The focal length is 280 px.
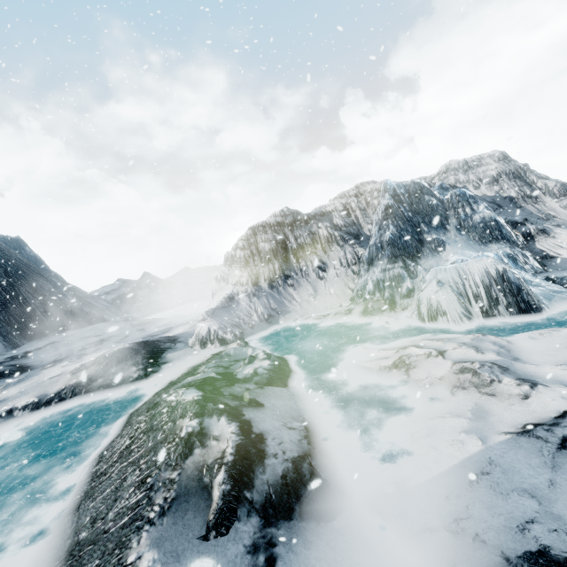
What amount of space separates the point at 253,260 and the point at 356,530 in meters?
12.4

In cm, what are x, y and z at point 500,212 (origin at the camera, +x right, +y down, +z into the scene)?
(1061, -349, 1388)

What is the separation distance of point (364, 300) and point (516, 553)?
8847 mm

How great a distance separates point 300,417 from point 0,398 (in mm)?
11172

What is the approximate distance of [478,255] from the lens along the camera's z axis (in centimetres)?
860

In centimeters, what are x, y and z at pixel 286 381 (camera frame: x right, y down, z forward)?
(7, 227, 657)

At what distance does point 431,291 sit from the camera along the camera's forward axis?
8.55 metres

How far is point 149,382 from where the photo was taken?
880cm

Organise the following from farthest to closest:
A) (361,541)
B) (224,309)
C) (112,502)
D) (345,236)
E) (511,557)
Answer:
(345,236), (224,309), (112,502), (361,541), (511,557)

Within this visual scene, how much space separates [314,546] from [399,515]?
1018 mm

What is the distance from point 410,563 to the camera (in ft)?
9.18

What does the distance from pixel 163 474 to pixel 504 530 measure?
12.9 ft

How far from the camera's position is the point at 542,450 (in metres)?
3.32

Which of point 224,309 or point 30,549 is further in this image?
point 224,309

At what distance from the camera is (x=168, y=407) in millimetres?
5043

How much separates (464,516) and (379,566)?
3.31 feet

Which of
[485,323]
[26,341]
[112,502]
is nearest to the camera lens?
[112,502]

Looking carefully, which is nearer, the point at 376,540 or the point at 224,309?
the point at 376,540

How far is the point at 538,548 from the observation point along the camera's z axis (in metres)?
2.42

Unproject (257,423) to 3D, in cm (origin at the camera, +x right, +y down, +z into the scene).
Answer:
(-43, 229, 462)

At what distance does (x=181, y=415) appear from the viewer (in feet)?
15.6

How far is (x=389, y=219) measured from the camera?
1336 cm

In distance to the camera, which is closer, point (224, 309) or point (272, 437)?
point (272, 437)
